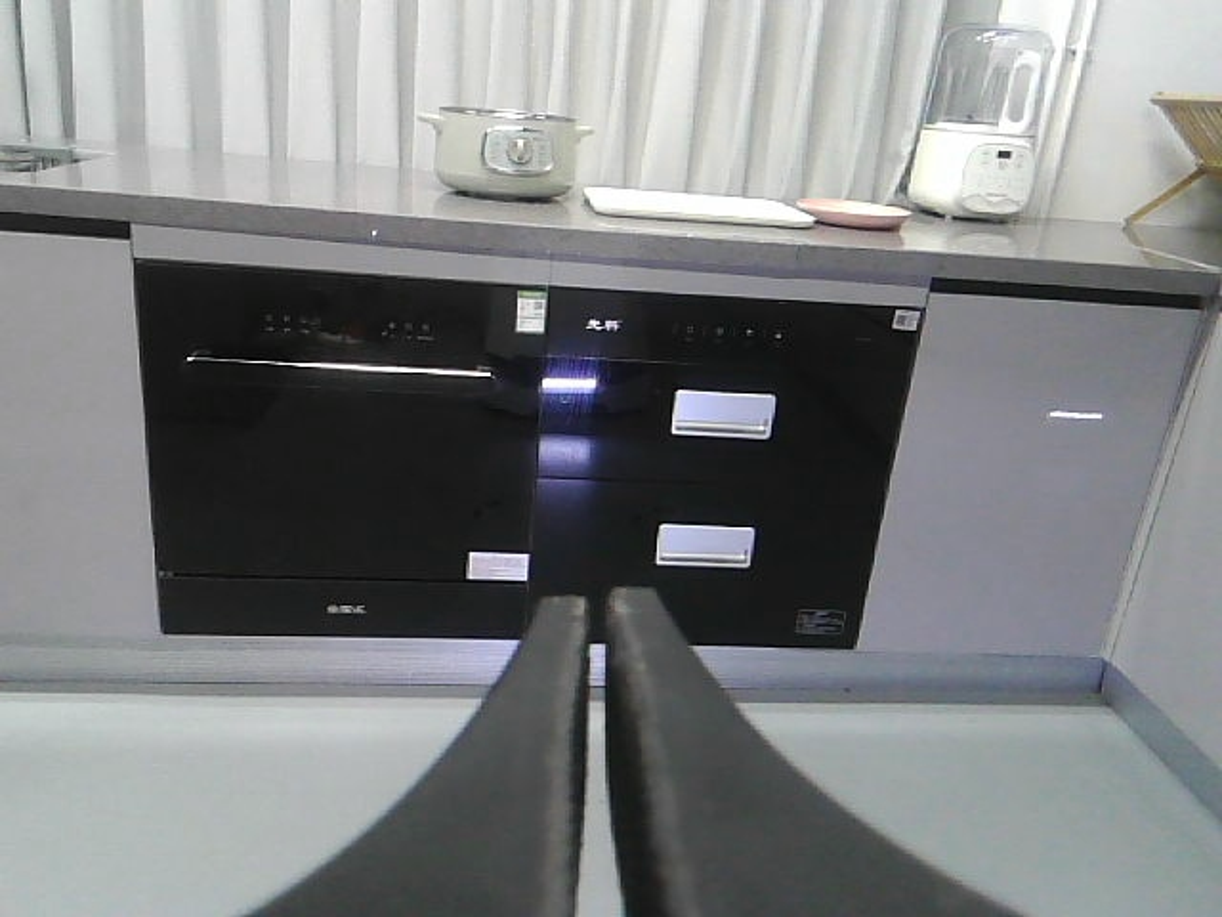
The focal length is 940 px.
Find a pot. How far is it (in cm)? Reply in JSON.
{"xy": [493, 151], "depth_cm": 154.5}
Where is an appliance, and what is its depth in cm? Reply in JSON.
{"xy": [974, 161], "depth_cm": 181.8}
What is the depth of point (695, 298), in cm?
144.4
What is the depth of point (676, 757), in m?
0.079
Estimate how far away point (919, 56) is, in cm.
196.5
